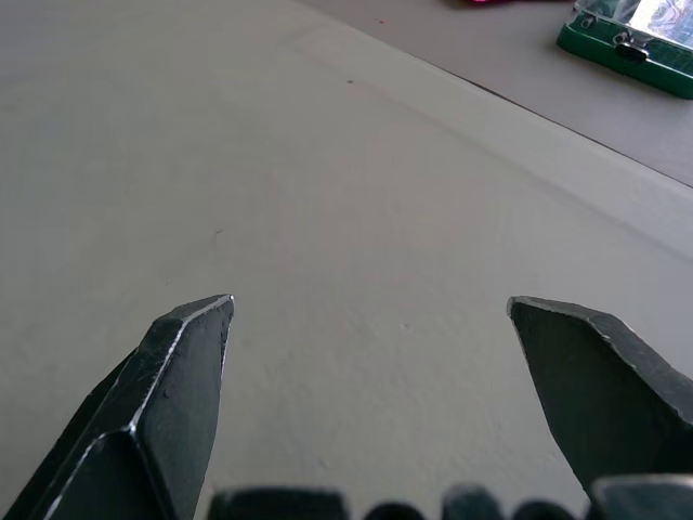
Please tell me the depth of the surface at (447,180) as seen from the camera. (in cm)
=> 20.7
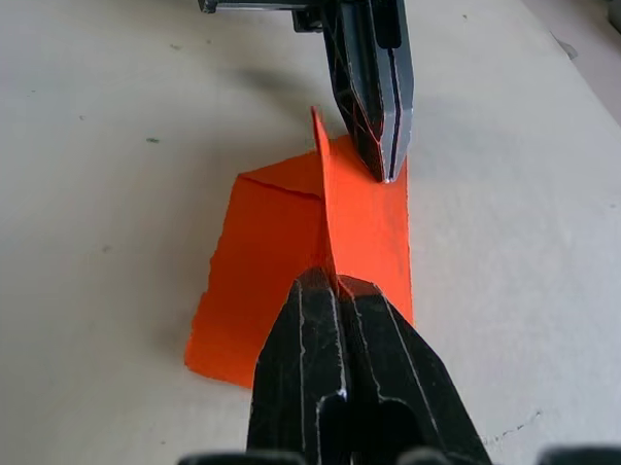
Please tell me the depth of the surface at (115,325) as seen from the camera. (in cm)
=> 11.7
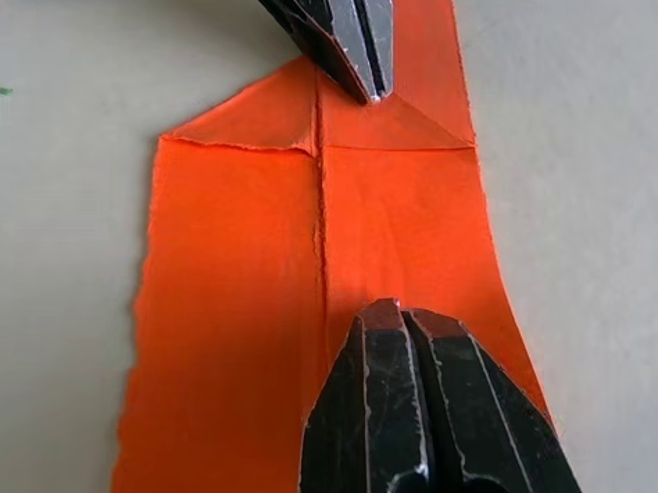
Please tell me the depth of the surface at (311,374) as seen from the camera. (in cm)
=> 10.2
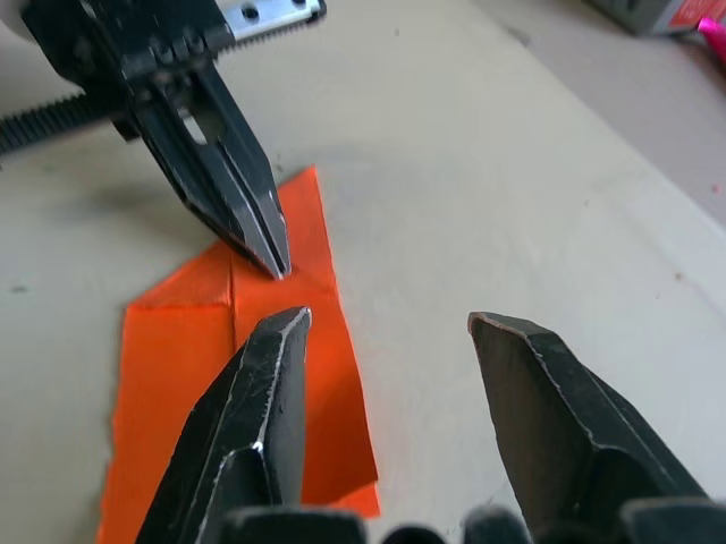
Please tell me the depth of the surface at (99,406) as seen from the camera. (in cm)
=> 13.7
